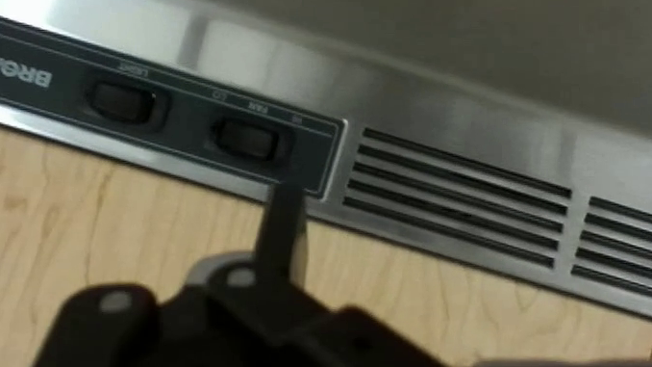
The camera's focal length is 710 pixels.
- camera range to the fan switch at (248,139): 0.252 meters
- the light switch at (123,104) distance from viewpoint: 0.252 meters
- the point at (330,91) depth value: 0.255 meters
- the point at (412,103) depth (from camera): 0.255 meters
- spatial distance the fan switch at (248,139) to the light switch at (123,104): 0.045 meters
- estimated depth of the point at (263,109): 0.254 meters
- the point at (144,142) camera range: 0.255 meters
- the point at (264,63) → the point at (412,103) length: 0.055 meters
